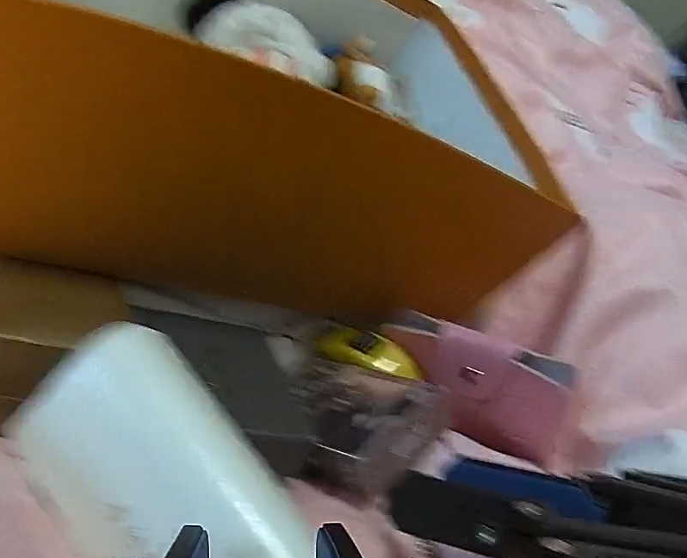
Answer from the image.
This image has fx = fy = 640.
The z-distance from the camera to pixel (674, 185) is 0.614 m.
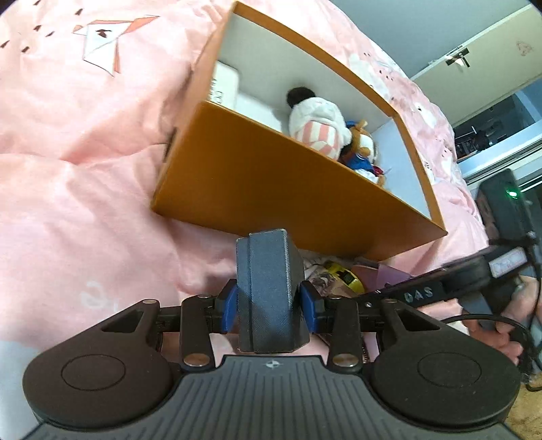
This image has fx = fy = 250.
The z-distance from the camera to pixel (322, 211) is 0.189 m.
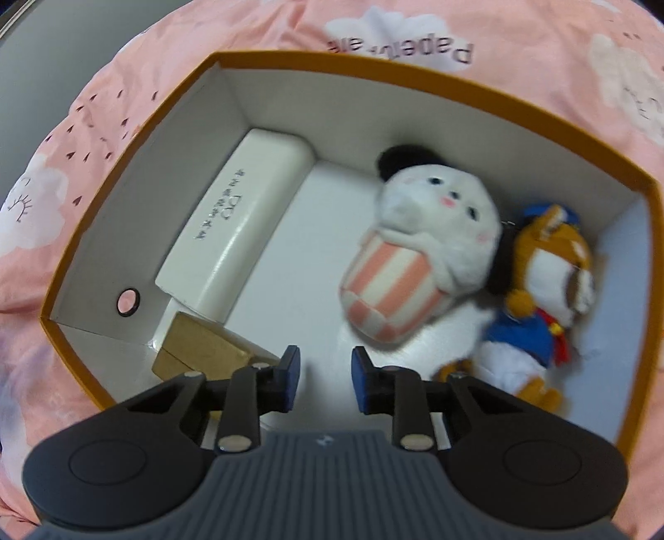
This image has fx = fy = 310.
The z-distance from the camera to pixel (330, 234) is 0.231 m.
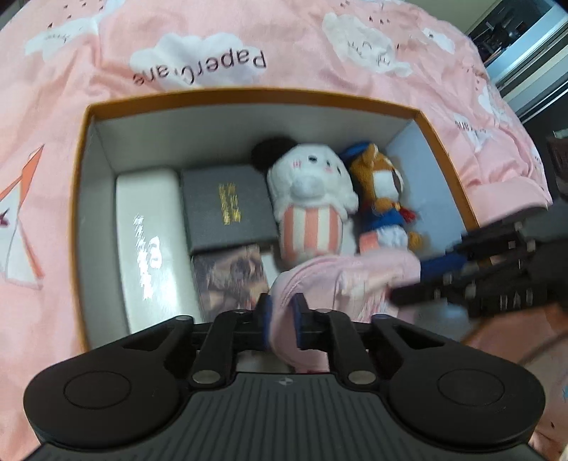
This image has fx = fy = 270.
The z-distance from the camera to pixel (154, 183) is 0.202 m.
